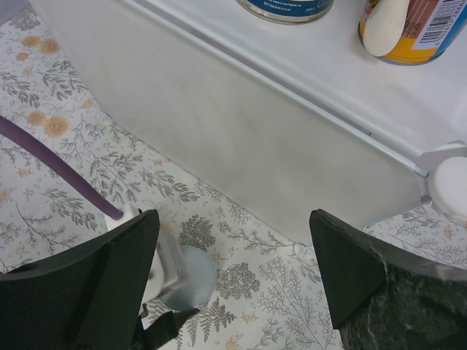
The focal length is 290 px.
What is the current distance between the fingertips and the tall can at pixel (435, 22), in centimetres? 16.6
From the tips of the fingers, how far forward along the approach axis is the Progresso tin at pixel (279, 11), in centimetres? 13.6
aim check on the Progresso tin at pixel (279, 11), tolerance 4 cm
Yes or no? No
